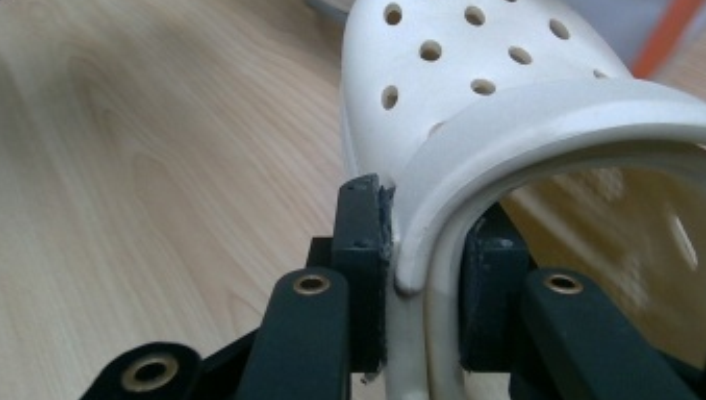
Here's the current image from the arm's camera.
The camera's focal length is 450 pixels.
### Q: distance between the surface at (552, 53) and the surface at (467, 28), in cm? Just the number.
2.4

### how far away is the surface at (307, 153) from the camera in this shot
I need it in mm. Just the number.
255

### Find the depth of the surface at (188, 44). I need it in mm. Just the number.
338

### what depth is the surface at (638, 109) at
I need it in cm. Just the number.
6.9

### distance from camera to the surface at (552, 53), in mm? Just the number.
113

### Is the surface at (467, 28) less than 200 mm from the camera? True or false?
true

